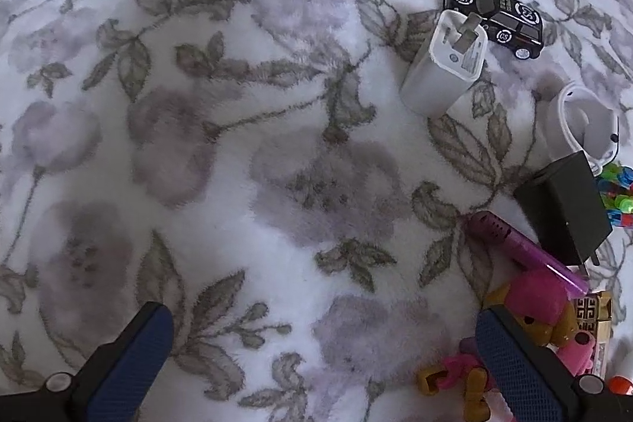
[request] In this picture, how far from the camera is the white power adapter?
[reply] 0.148 m
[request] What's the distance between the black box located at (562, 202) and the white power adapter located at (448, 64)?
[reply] 0.089 m
